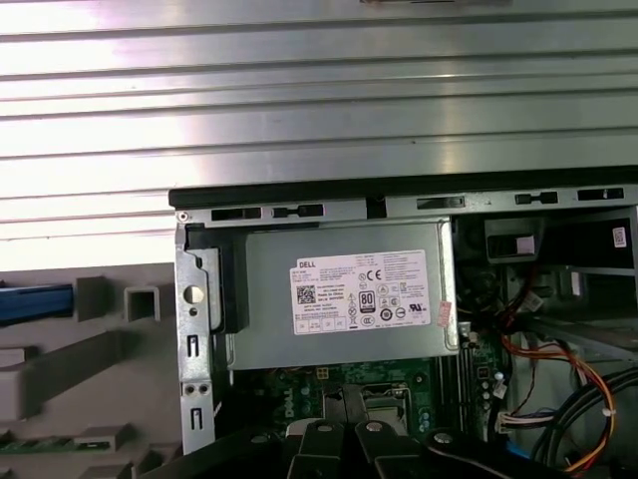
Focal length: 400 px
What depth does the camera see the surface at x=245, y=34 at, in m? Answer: 0.386 m
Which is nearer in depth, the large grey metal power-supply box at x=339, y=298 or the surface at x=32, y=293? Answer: the large grey metal power-supply box at x=339, y=298
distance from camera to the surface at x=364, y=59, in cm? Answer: 38.9 cm
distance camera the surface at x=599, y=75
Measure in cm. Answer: 39.5 cm
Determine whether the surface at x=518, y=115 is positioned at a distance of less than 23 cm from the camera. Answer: no
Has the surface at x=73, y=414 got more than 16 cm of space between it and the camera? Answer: yes
